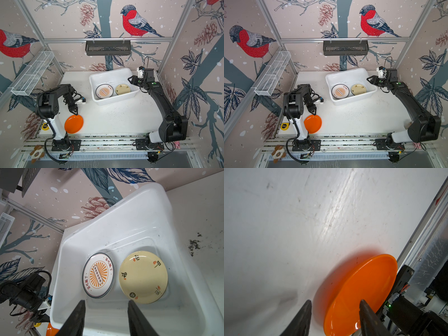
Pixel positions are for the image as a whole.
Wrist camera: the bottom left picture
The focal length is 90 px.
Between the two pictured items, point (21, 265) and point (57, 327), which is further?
point (21, 265)

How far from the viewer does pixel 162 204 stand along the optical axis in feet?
0.685

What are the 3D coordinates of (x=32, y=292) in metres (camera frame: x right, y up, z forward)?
(-0.366, -0.174, 0.414)

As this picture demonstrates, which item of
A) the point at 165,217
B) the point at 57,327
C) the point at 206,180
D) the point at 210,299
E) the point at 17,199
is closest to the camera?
the point at 210,299

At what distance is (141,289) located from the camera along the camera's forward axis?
30.1 centimetres

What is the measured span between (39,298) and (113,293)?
1.147 ft

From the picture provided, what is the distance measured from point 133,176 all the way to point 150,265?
0.315 meters

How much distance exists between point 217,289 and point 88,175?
525 millimetres

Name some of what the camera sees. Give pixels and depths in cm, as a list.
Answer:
- white plastic bin [117,225]: 34.9 cm
- sunburst plate [98,275]: 41.5 cm
- cream plate [143,277]: 31.4 cm

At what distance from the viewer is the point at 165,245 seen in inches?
12.50

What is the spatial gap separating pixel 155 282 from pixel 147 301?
5.8 cm

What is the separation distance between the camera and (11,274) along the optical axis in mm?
571

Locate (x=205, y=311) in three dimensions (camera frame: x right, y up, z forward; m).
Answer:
(0.122, -0.073, 0.132)

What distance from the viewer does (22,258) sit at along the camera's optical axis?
24.31 inches

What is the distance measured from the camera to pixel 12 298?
361mm

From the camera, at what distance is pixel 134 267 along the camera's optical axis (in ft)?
1.112

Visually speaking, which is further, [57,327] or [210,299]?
[57,327]

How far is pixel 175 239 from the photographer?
0.586 feet
